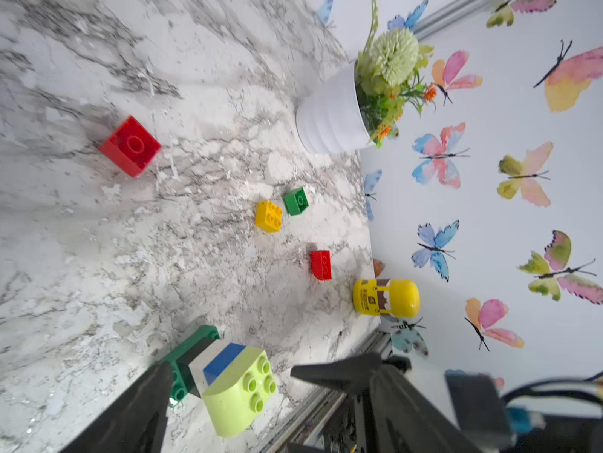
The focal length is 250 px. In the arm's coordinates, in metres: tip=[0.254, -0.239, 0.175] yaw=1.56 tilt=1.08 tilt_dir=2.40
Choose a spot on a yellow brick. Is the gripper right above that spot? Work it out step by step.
Yellow brick: at (267, 221)
Going straight down, the gripper lands at: (104, 337)
Offset right in the picture ≈ 0.167 m
Offset up in the picture ≈ 0.119 m
Picture right, in the arm's axes = (cos(yaw), sin(yaw)) = (cos(1.56), sin(1.56)) = (0.011, 1.000)
Picture up, in the arm's axes = (-sin(yaw), cos(yaw)) = (-1.000, 0.011)
Move = offset right · picture right + offset up · picture up = 0.167 · (0.011, 1.000) + 0.119 · (-1.000, 0.011) = (-0.117, 0.168) m
New position = tip + move = (0.254, -0.239) + (-0.117, 0.168) = (0.137, -0.071) m
Distance to move = √((-0.117)² + 0.168²) = 0.205 m
Lined up (within 0.02 m)? 0.205 ≥ 0.02, so no
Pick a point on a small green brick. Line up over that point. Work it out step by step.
Small green brick: at (295, 199)
Going straight down, the gripper lands at: (104, 337)
Offset right in the picture ≈ 0.223 m
Offset up in the picture ≈ 0.162 m
Picture right, in the arm's axes = (cos(yaw), sin(yaw)) = (cos(1.56), sin(1.56)) = (0.011, 1.000)
Picture up, in the arm's axes = (-sin(yaw), cos(yaw)) = (-1.000, 0.011)
Move = offset right · picture right + offset up · picture up = 0.223 · (0.011, 1.000) + 0.162 · (-1.000, 0.011) = (-0.160, 0.225) m
New position = tip + move = (0.254, -0.239) + (-0.160, 0.225) = (0.094, -0.014) m
Distance to move = √((-0.160)² + 0.225²) = 0.276 m
Lined up already (within 0.02 m)? 0.276 ≥ 0.02, so no
